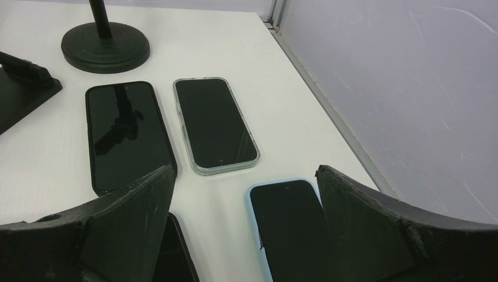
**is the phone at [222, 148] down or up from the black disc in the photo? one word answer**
Down

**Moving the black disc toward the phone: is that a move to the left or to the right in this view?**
Right

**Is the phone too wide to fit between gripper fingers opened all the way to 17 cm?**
Nope

